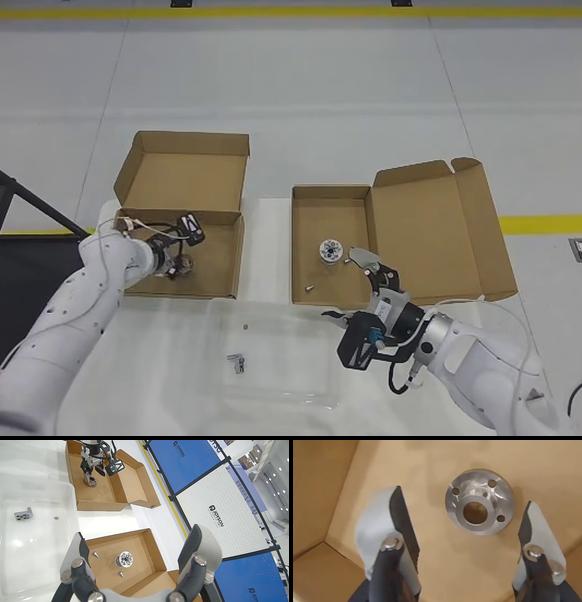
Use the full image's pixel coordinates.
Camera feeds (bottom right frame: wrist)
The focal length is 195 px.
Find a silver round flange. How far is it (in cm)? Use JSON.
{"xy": [479, 508], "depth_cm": 15.2}
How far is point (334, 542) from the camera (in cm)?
21.2
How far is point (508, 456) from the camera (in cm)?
13.9
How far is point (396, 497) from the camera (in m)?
0.11
